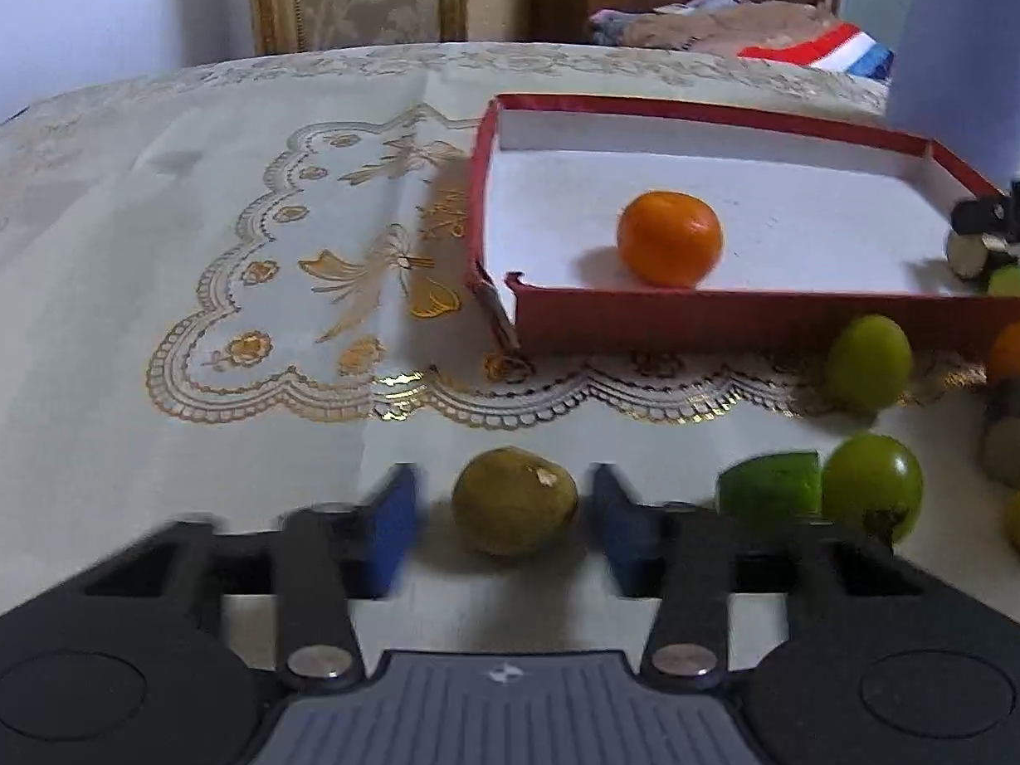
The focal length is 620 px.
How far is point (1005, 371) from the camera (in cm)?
17.9
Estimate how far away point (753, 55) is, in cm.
102.3
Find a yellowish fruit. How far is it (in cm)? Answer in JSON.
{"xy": [511, 502], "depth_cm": 14.5}
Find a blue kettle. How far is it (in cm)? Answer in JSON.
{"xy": [991, 34], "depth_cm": 33.9}
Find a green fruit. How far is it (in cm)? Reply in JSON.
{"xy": [871, 475], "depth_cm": 14.2}
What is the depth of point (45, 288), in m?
0.245
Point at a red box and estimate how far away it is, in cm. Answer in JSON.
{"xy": [834, 213], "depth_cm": 31.5}
